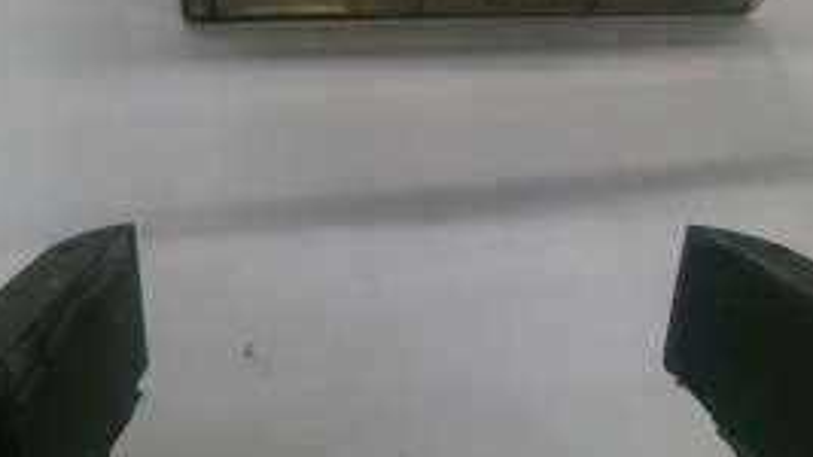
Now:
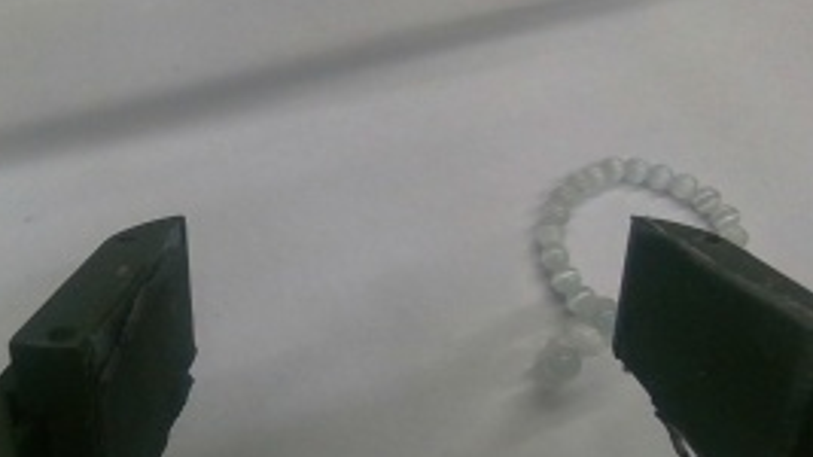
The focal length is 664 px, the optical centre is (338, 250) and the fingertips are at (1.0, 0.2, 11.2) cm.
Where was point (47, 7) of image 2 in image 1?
[364, 100]
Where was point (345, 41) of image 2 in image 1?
[604, 167]
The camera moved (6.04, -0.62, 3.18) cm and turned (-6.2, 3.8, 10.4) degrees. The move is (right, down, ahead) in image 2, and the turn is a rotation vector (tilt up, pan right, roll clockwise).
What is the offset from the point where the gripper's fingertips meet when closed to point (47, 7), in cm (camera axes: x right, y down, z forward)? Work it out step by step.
Match in image 1: (364, 100)
Lens distortion: small
Corrected for the turn = (364, 100) rotated by (6.2, -3.8, -10.4) degrees = (285, 24)
Parallax in x = 285 - 47 = 238 px
Pixels from centre = 285 - 338 = -53 px
Depth = (focal length * move right - pixels from centre * move ahead) / parallax = (664 * 6.04 - (-53) * 3.18) / 238 = (4010.56 - (-168.54)) / 238 = 4179.1 / 238 = 17.6 cm
Right of the camera = (x - centre x) * depth / focal length = (47 - 338) * 17.6 / 664 = -7.7 cm
Down from the camera = (y - centre y) * depth / focal length = (7 - 250) * 17.6 / 664 = -6.4 cm
From the fingertips = (right, down, depth) - fingertips = (-7.7, -6.4, 17.6) - (1.0, 0.2, 11.2) = (-8.7, -6.6, 6.4) cm
Would closing now pinch that exact spot? no
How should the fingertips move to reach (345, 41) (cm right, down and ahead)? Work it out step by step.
Match in image 1: (604, 167)
Lens distortion: small
Corrected for the turn = (604, 167) rotated by (6.2, -3.8, -10.4) degrees = (534, 53)
Parallax in x = 534 - 345 = 189 px
Pixels from centre = 534 - 338 = 196 px
Depth = (focal length * move right - pixels from centre * move ahead) / parallax = (664 * 6.04 - 196 * 3.18) / 189 = (4010.56 - 623.28) / 189 = 3387.28 / 189 = 17.9 cm
Right of the camera = (x - centre x) * depth / focal length = (345 - 338) * 17.9 / 664 = 0.2 cm
Down from the camera = (y - centre y) * depth / focal length = (41 - 250) * 17.9 / 664 = -5.6 cm
From the fingertips = (right, down, depth) - fingertips = (0.2, -5.6, 17.9) - (1.0, 0.2, 11.2) = (-0.8, -5.8, 6.7) cm
Would closing now pinch that exact spot? no
